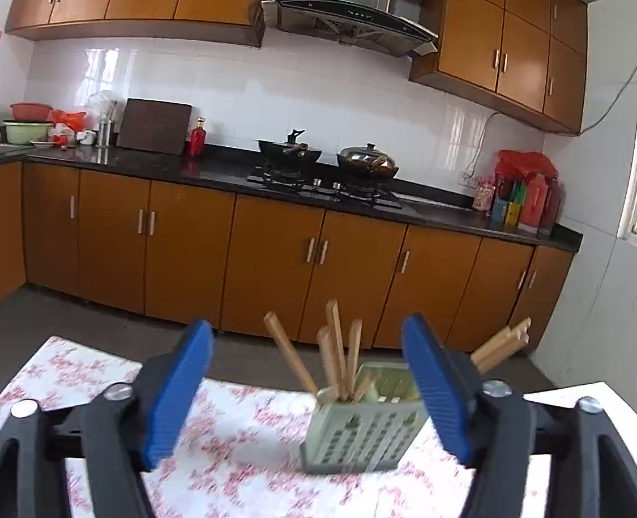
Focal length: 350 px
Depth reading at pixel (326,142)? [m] 1.87
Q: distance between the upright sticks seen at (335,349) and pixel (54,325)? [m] 1.61
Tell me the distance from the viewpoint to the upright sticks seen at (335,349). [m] 0.27
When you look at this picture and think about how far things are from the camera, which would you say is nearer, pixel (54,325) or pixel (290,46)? pixel (54,325)
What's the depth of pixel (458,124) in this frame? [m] 1.91
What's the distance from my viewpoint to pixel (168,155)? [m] 1.71
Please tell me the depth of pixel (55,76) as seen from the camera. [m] 1.53
